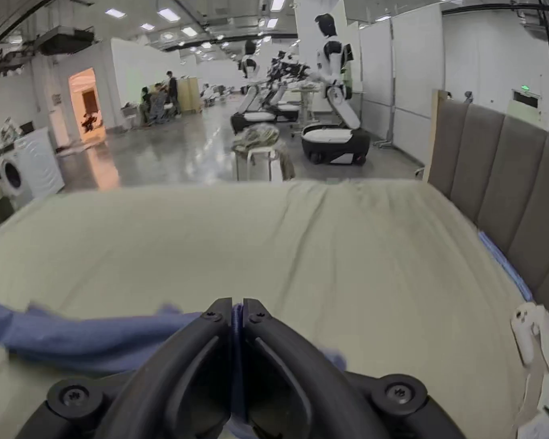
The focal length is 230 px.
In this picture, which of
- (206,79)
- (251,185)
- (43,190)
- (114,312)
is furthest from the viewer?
(206,79)

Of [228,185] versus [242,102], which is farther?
[242,102]

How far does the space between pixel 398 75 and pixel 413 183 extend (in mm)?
2452

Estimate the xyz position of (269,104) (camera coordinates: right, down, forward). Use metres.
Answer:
(-0.042, -2.425, 4.465)

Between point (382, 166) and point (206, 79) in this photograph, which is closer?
point (382, 166)

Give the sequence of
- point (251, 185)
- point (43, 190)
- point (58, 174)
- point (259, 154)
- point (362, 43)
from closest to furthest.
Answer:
point (251, 185), point (259, 154), point (43, 190), point (58, 174), point (362, 43)

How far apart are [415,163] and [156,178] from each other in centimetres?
298.8

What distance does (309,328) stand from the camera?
0.341 meters

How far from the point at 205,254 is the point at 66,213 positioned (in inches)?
26.55

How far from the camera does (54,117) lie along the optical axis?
4252 millimetres

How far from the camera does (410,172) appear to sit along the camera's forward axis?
2164 mm

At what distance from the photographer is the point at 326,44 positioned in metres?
1.677

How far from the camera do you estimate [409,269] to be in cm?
44.2

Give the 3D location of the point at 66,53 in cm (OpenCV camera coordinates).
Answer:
(-591.8, -498.7, 347.4)

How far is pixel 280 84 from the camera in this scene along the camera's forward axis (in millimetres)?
4199

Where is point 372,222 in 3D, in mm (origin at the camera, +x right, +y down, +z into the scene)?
(271, 10, 599)

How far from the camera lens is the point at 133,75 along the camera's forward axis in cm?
547.2

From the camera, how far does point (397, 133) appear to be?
2.678m

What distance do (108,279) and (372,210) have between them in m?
0.713

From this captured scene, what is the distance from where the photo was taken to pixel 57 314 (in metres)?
0.289

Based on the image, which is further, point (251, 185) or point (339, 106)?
point (339, 106)

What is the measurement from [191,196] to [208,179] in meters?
1.432

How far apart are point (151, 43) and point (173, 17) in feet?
4.061
